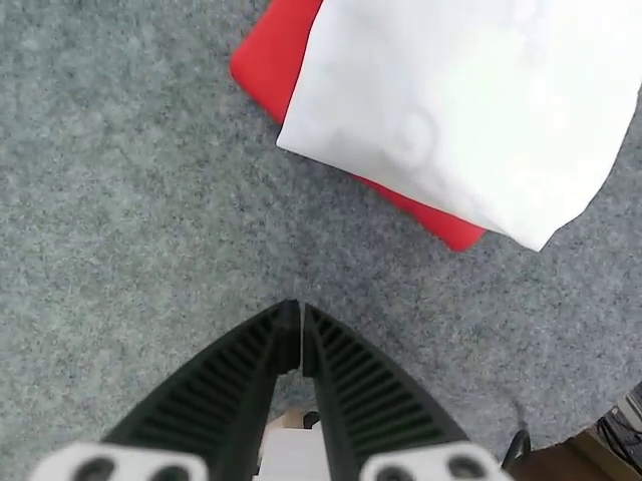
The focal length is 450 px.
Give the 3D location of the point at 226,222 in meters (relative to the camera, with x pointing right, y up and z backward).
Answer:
(-0.056, 0.010, -0.241)

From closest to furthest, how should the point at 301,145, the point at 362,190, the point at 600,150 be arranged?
the point at 600,150 → the point at 301,145 → the point at 362,190

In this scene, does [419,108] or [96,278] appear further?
[96,278]

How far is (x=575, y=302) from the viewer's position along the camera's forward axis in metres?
0.241

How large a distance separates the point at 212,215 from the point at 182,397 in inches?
6.31

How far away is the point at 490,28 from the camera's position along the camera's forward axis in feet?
0.576

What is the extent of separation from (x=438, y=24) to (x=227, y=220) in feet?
0.452

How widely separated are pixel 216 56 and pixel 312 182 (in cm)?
8.1

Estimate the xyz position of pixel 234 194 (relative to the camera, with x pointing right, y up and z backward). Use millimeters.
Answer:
(-51, 25, -240)

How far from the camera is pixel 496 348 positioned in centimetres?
24.1

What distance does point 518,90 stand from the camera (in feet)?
0.574

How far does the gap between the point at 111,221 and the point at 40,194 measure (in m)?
0.040

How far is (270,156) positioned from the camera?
238mm

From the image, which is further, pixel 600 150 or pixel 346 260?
pixel 346 260

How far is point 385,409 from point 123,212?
199 millimetres

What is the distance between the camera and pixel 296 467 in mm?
207

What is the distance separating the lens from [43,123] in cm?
23.8

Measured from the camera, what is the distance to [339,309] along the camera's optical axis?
0.245 m

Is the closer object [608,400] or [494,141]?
[494,141]

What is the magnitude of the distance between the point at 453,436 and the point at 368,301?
6.30 inches

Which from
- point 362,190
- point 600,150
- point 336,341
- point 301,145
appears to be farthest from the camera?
point 362,190

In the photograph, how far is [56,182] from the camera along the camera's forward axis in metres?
0.241

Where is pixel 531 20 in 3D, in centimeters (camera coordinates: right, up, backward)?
(7.7, 8.5, -17.5)
